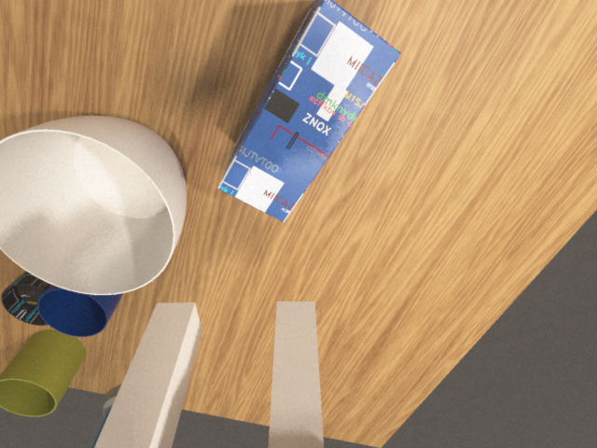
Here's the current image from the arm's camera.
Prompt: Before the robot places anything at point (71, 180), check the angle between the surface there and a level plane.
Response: approximately 68 degrees

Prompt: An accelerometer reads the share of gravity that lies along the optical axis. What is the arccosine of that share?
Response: approximately 31 degrees

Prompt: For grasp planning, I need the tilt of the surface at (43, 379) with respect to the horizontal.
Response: approximately 90 degrees

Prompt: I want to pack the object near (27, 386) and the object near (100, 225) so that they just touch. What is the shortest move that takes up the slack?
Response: approximately 16.8 cm

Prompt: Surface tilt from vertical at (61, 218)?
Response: approximately 13 degrees

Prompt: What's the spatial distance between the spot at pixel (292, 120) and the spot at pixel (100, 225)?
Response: approximately 20.9 cm

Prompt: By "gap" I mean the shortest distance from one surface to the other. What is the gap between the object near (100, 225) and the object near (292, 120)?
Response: approximately 3.4 cm

